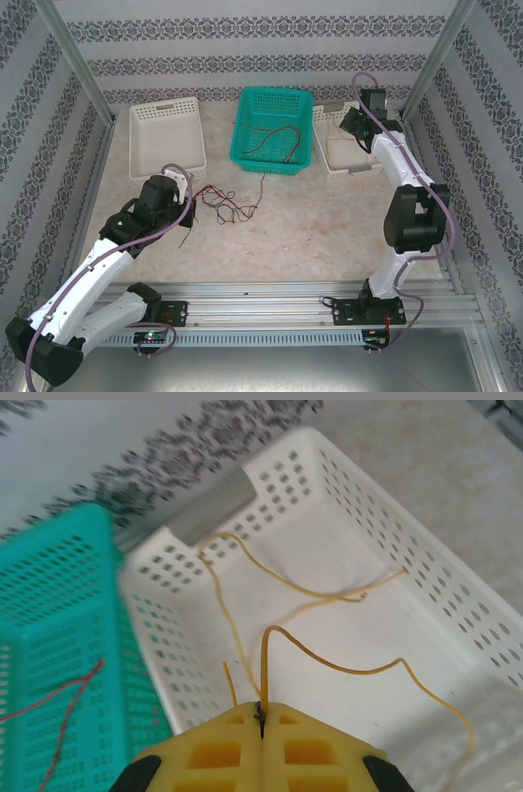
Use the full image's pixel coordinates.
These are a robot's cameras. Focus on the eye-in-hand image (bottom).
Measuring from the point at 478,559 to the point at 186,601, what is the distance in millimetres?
268

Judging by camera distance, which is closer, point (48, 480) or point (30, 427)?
point (30, 427)

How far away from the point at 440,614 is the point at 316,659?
0.104m

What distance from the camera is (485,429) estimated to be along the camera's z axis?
11.68 inches

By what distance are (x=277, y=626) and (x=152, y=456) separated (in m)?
0.199

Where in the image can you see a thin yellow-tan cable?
(264, 661)

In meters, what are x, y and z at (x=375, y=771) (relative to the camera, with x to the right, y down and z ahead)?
(0.021, 0.032, 0.059)

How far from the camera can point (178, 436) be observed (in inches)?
11.62

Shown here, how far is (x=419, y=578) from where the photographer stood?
24.4cm

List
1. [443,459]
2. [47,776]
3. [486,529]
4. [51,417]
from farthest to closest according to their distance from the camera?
[47,776], [443,459], [486,529], [51,417]

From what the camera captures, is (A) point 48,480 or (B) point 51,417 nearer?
(B) point 51,417

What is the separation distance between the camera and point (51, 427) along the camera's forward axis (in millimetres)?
252

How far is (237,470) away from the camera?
0.265 meters

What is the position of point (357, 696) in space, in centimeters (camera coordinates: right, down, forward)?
(7.7, 7.8, 25.6)

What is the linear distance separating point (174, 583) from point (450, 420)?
0.312 metres

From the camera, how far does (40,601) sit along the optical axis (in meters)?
0.360

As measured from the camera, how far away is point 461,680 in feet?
0.779

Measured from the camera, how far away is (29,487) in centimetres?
28.5
